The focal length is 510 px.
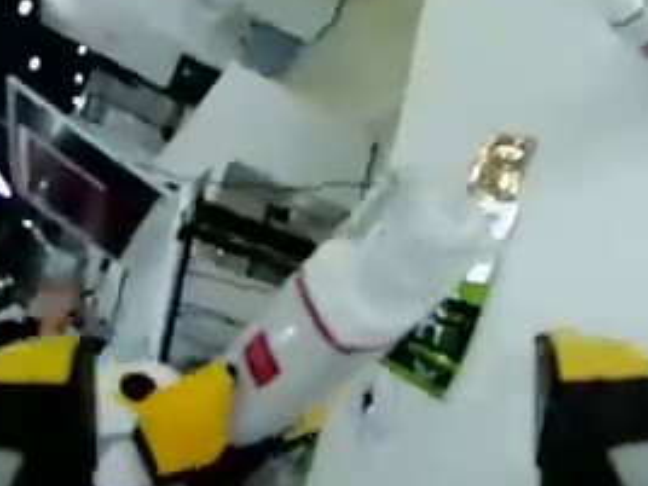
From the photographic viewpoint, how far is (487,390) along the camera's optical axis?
33.6 cm

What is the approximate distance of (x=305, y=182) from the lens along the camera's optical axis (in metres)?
2.114

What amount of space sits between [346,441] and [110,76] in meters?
5.183

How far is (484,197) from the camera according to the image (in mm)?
406

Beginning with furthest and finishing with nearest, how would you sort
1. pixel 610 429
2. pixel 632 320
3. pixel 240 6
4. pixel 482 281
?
1. pixel 240 6
2. pixel 482 281
3. pixel 632 320
4. pixel 610 429

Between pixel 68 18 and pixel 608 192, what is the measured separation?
4.891m

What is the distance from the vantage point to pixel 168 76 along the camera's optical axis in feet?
14.432

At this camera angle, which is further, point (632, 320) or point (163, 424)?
point (632, 320)

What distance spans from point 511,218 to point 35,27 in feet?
17.385

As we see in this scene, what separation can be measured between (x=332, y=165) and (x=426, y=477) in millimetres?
1898

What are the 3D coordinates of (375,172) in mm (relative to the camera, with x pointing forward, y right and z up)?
(2233, 231, 309)

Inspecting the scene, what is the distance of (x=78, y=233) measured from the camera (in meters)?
0.779

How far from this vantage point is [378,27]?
2768mm

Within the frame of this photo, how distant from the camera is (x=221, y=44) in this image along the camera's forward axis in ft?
13.515

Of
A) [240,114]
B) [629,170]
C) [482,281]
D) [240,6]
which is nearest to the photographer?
[629,170]

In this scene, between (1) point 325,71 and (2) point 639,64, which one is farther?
(1) point 325,71

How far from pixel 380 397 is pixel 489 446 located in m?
0.138

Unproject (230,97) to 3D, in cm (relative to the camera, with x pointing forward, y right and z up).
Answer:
(199.7, -38.6, 59.0)

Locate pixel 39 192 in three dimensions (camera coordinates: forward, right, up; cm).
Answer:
(70.7, -44.5, 5.8)

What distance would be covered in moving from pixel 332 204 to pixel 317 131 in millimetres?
324

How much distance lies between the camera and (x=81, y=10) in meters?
3.853

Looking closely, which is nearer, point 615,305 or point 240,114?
point 615,305

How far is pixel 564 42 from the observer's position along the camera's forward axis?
0.366 m
